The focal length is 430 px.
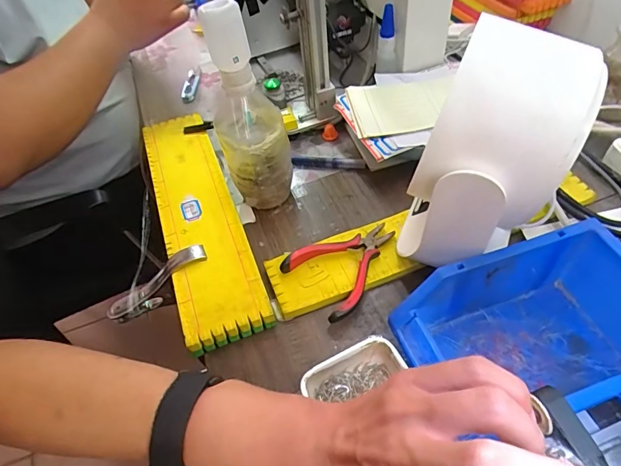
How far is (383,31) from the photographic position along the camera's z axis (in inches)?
20.54

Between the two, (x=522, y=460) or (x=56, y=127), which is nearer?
(x=522, y=460)

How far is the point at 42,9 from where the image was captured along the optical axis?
26.71 inches

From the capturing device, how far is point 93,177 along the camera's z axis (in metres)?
0.671

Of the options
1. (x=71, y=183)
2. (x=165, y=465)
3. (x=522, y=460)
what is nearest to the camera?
(x=522, y=460)

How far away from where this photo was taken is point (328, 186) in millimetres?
518

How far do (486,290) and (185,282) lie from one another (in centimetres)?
27.5

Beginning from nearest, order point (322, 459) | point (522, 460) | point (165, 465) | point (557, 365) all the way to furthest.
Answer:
1. point (522, 460)
2. point (322, 459)
3. point (165, 465)
4. point (557, 365)

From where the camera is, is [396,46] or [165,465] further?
[396,46]

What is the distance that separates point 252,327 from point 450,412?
24.1 centimetres

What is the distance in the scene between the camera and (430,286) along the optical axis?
0.331 m

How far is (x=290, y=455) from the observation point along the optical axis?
222mm

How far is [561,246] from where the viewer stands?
342mm

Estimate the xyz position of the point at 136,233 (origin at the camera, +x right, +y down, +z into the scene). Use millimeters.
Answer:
(-273, 2, 671)

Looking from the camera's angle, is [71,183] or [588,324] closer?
[588,324]

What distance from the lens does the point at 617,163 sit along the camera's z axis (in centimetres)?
46.0

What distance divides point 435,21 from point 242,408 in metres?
0.485

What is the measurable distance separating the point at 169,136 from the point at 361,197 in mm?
274

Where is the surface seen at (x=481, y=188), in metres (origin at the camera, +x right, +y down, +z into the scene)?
(0.119, -0.031, 0.299)

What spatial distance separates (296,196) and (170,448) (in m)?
0.317

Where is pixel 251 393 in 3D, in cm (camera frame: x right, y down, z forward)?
(-3.5, 9.6, 25.7)

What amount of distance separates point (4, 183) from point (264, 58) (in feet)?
1.338

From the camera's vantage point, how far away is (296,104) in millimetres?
604
